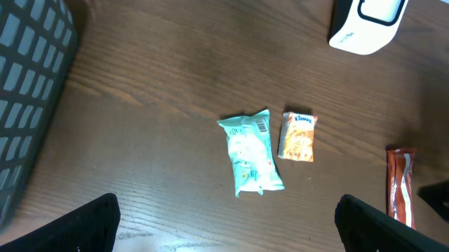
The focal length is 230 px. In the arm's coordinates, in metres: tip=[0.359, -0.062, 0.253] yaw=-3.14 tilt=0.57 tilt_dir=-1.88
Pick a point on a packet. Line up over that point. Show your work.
Packet: pixel (295, 150)
Going straight down, the gripper lands at: (191, 162)
Gap right in the image ≈ 0.155 m
Gap up in the image ≈ 0.021 m
Image right, in the arm's axes = (cos(yaw), sin(yaw)) = (cos(-3.14), sin(-3.14)) = (-1.000, -0.002)
Image up, in the arm's axes = (-sin(yaw), cos(yaw)) = (0.002, -1.000)
Move = gap right × image right + gap up × image up = 0.155 × (-1.000, -0.002) + 0.021 × (0.002, -1.000) = (-0.155, -0.021) m
Goal = tip + move = (0.359, -0.062) + (-0.155, -0.021) = (0.204, -0.083) m
Distance to move = √((-0.155)² + (-0.021)²) = 0.156 m
Lined up before moving (within 0.02 m)? 0.156 ≥ 0.02, so no
